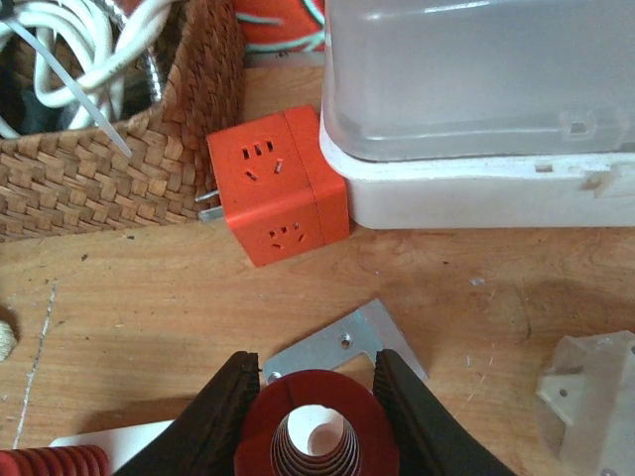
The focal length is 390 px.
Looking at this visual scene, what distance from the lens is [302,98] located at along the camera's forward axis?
288mm

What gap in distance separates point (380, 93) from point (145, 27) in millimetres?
126

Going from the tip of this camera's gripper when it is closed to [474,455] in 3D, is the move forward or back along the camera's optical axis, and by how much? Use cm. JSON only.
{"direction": "back", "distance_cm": 4.4}

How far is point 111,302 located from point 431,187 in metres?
0.194

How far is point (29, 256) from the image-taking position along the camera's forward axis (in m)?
0.252

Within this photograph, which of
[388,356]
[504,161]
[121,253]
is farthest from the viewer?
[121,253]

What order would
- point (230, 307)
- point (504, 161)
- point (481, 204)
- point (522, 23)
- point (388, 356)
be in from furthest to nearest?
point (230, 307)
point (481, 204)
point (504, 161)
point (522, 23)
point (388, 356)

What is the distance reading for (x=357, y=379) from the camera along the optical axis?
0.194m

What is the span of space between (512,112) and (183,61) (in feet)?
0.485

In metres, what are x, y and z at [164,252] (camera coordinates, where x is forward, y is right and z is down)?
(0.242, -0.094, 0.010)

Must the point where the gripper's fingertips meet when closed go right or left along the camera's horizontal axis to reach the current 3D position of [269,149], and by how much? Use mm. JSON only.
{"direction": "left", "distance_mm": 24}

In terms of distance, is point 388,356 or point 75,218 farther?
point 75,218

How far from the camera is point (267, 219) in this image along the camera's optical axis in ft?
0.598

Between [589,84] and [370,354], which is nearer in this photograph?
[589,84]

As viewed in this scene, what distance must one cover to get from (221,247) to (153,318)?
5.7 centimetres

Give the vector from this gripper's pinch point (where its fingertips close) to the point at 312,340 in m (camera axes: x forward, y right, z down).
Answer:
(0.103, -0.002, 0.021)

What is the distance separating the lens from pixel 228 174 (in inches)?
7.41

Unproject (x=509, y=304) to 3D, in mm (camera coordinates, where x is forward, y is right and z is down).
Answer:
(204, 104, 37)

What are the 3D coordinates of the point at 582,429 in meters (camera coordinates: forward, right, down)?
(0.156, 0.110, 0.079)

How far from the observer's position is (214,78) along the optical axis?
226 mm

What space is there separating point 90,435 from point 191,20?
213 millimetres

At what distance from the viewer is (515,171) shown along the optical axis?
16.1cm

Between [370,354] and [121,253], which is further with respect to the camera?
[121,253]

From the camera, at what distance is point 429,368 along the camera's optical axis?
19.5 cm

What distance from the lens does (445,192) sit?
18.1 centimetres

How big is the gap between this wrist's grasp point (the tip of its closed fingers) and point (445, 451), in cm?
4.6

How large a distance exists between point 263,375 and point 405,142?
0.431 feet
